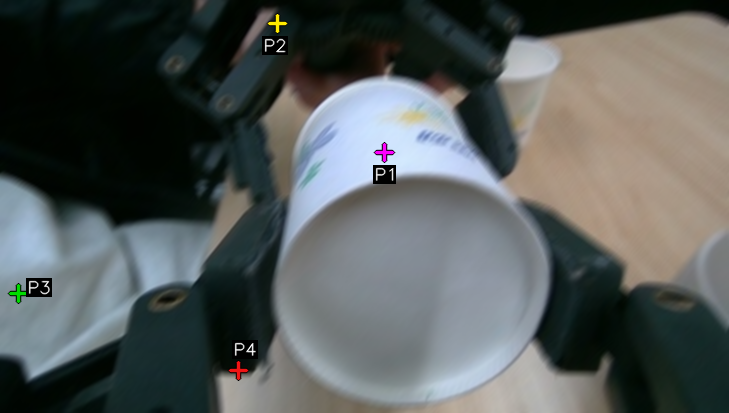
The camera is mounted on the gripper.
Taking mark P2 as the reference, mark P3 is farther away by eight centimetres.
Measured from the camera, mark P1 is seven centimetres away.
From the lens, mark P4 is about seven centimetres away.
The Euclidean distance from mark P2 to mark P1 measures ten centimetres.
